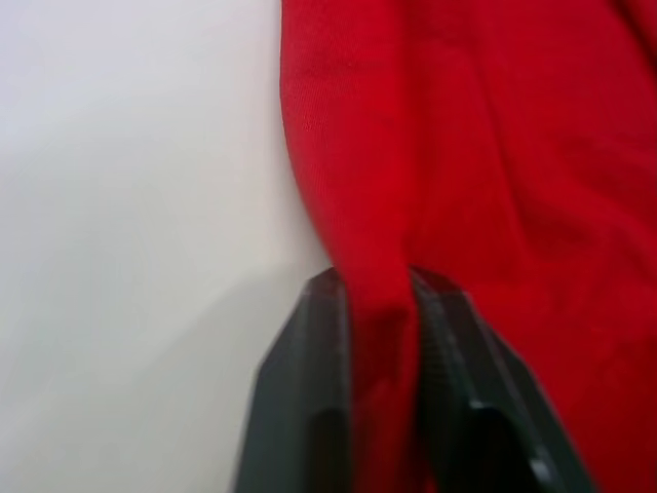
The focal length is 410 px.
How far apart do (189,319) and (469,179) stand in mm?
83

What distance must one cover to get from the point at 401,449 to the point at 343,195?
0.187ft

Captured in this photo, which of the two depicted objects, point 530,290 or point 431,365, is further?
point 530,290

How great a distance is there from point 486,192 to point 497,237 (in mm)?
13

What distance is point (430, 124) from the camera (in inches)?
4.47

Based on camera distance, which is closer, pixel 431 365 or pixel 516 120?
pixel 431 365

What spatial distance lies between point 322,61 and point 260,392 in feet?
0.292

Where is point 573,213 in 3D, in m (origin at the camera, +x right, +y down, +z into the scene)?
(0.064, -0.008, 0.104)

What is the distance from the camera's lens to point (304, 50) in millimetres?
114

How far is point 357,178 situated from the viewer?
100 mm

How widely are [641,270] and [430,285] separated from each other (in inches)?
2.53

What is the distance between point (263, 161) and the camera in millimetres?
113

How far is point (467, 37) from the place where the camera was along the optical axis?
4.93 inches

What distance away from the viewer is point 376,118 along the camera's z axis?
10.6 cm

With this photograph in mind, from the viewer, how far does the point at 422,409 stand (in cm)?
6.7

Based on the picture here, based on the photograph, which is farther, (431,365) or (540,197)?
(540,197)

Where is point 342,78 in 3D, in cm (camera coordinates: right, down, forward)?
(0.4, -4.5, 10.8)

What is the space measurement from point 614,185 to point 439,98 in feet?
0.177

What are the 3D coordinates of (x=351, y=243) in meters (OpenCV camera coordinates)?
(0.005, 0.000, 0.090)

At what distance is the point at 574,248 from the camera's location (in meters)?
0.101

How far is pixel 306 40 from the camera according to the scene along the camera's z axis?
0.376 ft
